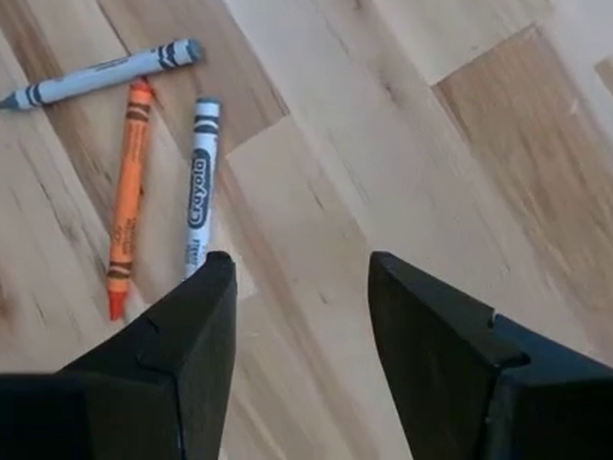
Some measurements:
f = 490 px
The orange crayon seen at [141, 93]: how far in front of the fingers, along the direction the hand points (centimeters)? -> Roughly 8.8cm ahead of the tips.
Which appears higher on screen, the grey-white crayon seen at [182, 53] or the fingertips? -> In the image, the grey-white crayon seen at [182, 53] appears higher than the fingertips.
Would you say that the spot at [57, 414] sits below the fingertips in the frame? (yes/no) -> Yes.
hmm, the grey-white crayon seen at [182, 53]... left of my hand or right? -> Confirmed: left.
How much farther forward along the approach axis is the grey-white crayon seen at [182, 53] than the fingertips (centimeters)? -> The grey-white crayon seen at [182, 53] is 8.8cm ahead.
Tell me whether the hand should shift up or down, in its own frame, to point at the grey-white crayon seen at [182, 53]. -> Move up.
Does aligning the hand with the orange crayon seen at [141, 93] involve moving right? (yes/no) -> No
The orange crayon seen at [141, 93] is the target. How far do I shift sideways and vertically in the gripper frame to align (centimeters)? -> Go 5.7cm to the left and 2.5cm up.
